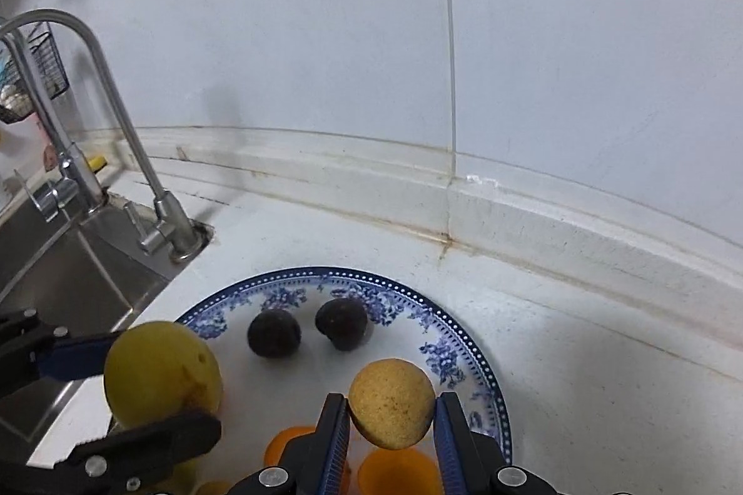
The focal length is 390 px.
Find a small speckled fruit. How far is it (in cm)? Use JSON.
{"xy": [390, 396], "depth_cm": 11.0}
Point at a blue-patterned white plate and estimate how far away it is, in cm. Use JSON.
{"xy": [268, 396], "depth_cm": 19.5}
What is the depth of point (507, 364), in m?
0.198
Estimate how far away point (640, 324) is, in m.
0.203
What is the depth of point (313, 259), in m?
0.268
